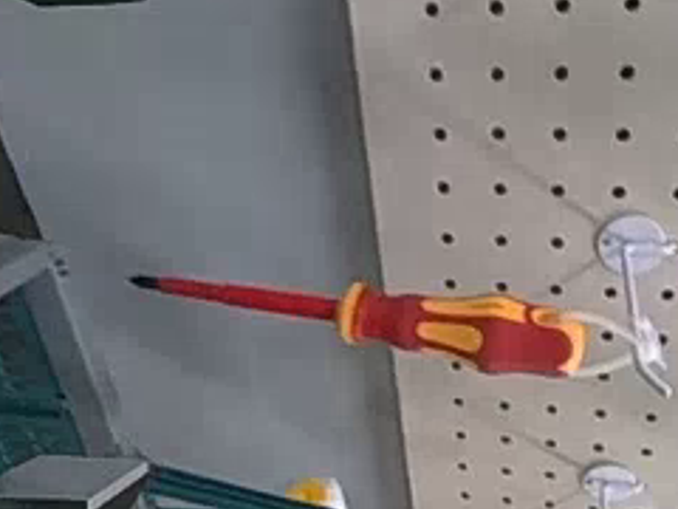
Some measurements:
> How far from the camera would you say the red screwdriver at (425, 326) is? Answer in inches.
About 10 inches.
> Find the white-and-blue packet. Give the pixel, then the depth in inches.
There isn't a white-and-blue packet in this view.
